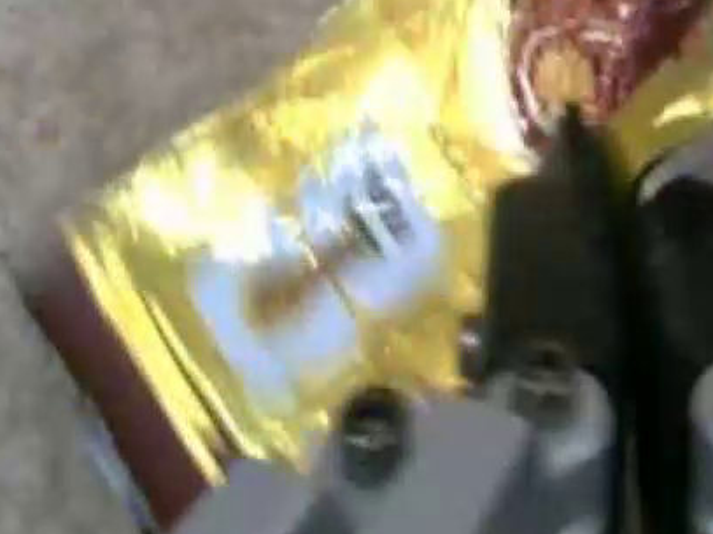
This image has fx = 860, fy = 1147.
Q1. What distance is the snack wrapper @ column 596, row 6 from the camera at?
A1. The picture puts the snack wrapper @ column 596, row 6 at a depth of 0.126 m.

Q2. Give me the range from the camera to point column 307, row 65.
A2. The camera sees point column 307, row 65 at a depth of 0.128 m.

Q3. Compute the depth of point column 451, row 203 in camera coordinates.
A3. Point column 451, row 203 lies at roughly 0.123 m from the camera.

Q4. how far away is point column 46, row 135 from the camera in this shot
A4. The camera sees point column 46, row 135 at a depth of 0.128 m.

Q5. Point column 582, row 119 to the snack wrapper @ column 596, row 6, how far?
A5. The actual distance between point column 582, row 119 and the snack wrapper @ column 596, row 6 is close to 0.015 m.

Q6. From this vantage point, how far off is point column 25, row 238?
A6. Point column 25, row 238 has a depth from the camera of 0.123 m.

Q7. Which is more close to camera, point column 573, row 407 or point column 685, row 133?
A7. Measured from the camera, the closer of point column 573, row 407 and point column 685, row 133 is point column 573, row 407.

